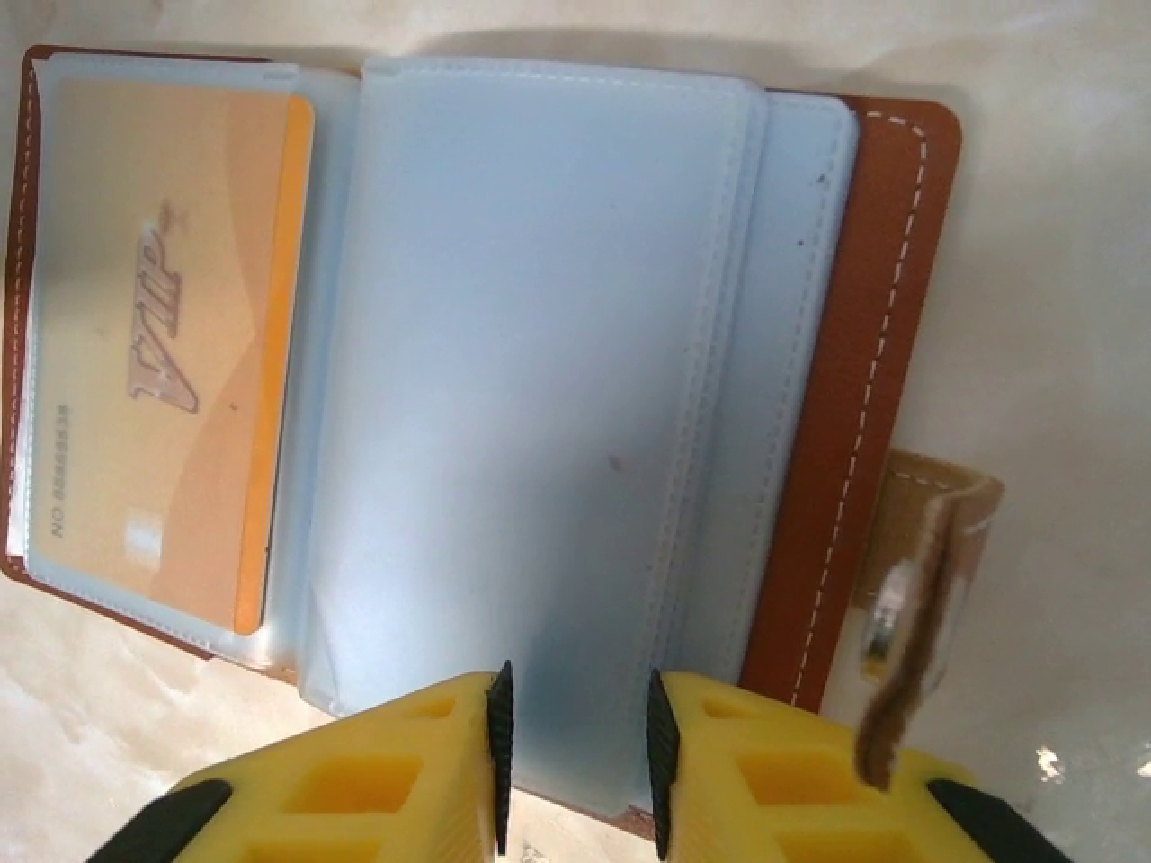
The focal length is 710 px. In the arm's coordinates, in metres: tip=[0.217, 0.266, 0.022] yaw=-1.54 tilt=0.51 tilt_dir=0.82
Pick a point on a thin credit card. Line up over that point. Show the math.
Thin credit card: at (173, 184)
Where the gripper would land: (580, 706)
Gap right in the image: about -0.069 m
Gap up in the image: about 0.074 m
Image right, in the arm's axes = (cos(yaw), sin(yaw)) = (cos(-1.54), sin(-1.54)) = (0.031, -1.000)
Image up, in the arm's axes = (-sin(yaw), cos(yaw)) = (1.000, 0.031)
Move = gap right * image right + gap up * image up = -0.069 * (0.031, -1.000) + 0.074 * (1.000, 0.031) = (0.072, 0.071) m
Goal = tip + move = (0.217, 0.266) + (0.072, 0.071) = (0.289, 0.337) m
Length of the move = sqrt(0.072^2 + 0.071^2) = 0.101 m
Lined up before moving (within 0.02 m)? 0.101 >= 0.02, so no
